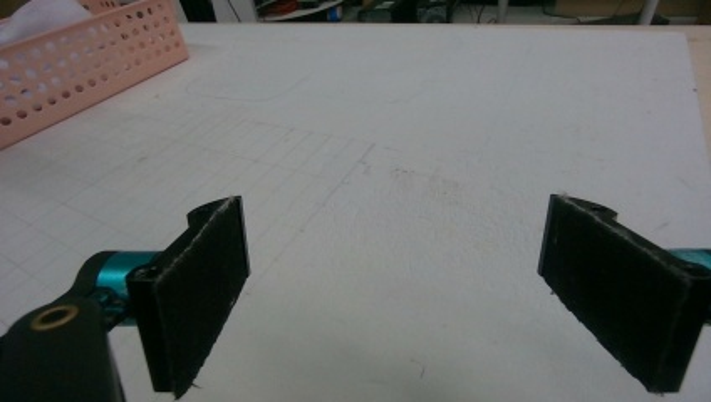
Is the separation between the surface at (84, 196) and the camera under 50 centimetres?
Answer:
Yes.
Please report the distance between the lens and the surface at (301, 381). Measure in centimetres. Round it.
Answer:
15 centimetres.
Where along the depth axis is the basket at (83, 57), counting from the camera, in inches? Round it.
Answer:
16 inches.
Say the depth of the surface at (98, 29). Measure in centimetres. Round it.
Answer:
40 centimetres.
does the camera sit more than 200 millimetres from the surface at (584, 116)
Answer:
Yes.
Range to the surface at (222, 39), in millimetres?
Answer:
558 millimetres.
